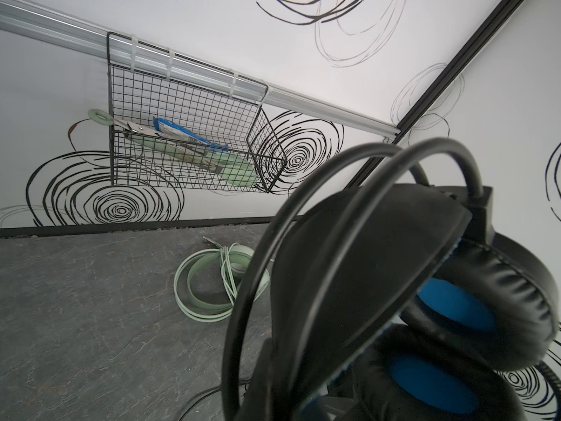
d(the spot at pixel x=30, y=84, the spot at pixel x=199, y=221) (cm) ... 45
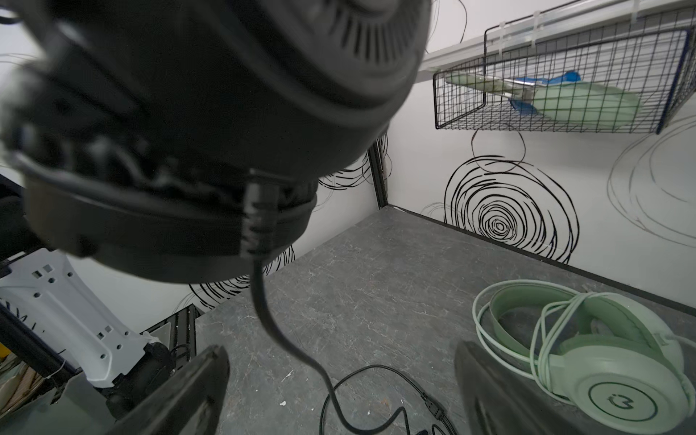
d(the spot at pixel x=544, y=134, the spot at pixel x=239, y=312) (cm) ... 79
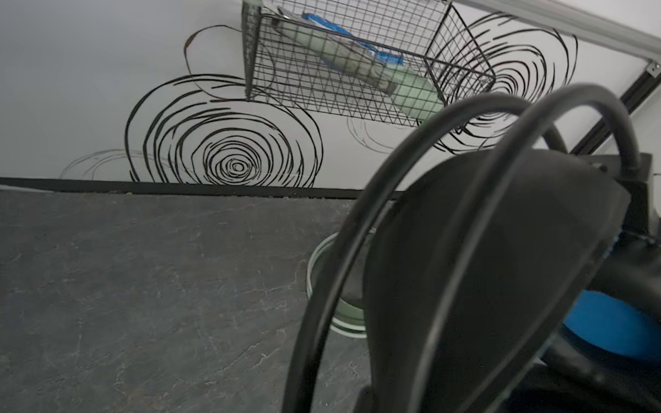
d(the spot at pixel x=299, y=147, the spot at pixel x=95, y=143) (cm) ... 31
